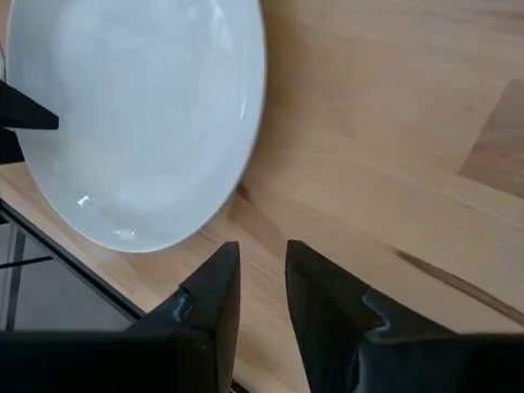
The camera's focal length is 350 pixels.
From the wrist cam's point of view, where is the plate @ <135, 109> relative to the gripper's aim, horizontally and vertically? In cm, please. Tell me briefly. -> About 7.9 cm to the left and 2.7 cm up.
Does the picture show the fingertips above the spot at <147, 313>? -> Yes.
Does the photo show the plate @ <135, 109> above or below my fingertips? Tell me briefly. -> The plate @ <135, 109> appears above the fingertips in the photo.
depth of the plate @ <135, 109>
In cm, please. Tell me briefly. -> About 24.1 cm from the camera.
